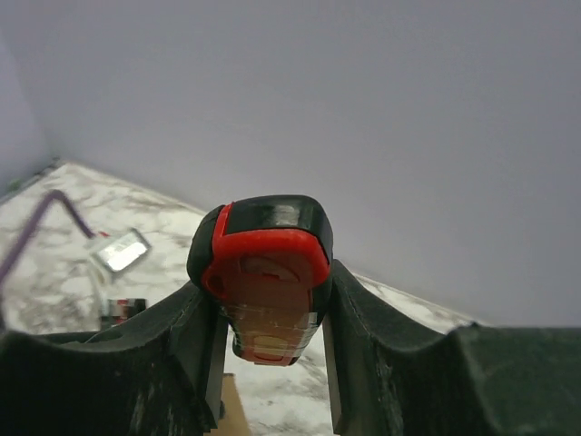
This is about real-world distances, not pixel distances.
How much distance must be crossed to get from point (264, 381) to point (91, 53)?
62.6cm

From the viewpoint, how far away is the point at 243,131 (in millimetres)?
604

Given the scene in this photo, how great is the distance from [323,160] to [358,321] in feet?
1.699

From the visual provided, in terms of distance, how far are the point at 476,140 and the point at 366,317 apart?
467 millimetres

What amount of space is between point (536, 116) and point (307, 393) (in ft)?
1.603

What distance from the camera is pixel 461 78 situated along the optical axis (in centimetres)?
42.9

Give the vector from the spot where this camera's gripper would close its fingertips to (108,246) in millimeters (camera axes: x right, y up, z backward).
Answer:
(-153, -3, -155)

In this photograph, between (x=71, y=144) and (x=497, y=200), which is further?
(x=71, y=144)

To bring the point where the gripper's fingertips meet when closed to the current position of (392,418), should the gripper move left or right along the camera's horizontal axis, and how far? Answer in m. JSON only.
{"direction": "right", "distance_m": 0.020}

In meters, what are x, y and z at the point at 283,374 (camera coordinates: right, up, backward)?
(-0.015, -0.241, -0.555)

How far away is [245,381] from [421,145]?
43.6cm

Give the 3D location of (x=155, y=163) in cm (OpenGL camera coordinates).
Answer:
(-28.9, 11.9, -74.5)

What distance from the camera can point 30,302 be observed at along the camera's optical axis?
577mm

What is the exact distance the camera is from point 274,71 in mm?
513

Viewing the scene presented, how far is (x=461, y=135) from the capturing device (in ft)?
1.555

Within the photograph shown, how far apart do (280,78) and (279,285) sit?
0.482 metres

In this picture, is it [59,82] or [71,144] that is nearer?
[59,82]

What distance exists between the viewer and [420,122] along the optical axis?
0.483 metres

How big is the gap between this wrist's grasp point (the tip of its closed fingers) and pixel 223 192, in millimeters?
596

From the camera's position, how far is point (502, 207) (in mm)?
519

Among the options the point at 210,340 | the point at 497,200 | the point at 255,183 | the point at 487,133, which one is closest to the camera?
the point at 210,340

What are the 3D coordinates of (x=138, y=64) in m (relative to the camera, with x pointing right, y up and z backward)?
(-0.261, 0.263, -0.594)

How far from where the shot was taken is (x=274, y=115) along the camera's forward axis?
56.3cm

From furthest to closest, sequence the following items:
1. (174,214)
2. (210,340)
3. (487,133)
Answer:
1. (174,214)
2. (487,133)
3. (210,340)

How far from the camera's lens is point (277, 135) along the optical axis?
586 mm

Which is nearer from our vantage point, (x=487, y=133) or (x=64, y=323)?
(x=487, y=133)

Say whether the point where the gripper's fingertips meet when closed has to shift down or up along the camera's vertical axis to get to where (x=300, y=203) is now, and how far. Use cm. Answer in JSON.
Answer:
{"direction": "up", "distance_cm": 2.3}
